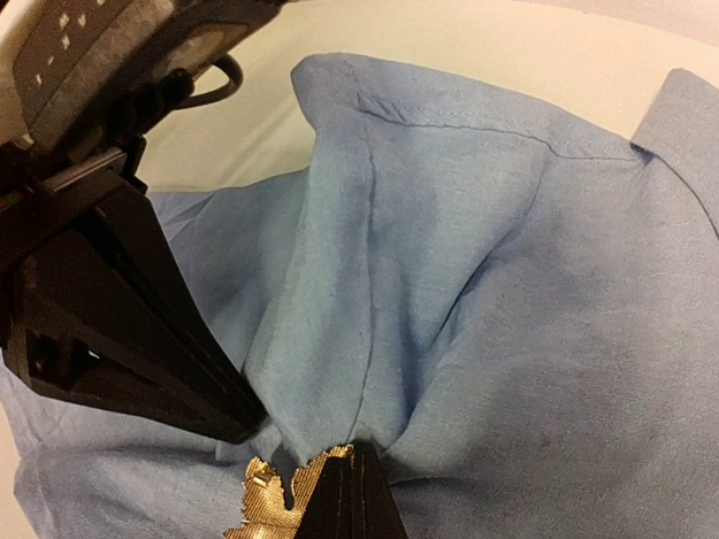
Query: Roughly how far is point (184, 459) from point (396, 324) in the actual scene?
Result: About 8.6cm apart.
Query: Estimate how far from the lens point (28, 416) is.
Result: Roughly 15.7cm from the viewpoint.
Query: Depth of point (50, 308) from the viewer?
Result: Somewhere near 7.0cm.
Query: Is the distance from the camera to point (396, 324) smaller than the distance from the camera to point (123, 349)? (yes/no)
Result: no
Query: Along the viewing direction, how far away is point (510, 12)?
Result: Estimated at 21.8cm.
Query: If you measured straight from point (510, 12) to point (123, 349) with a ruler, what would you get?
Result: 28.7cm or so.
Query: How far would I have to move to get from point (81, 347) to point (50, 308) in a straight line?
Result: It's about 3.5cm.
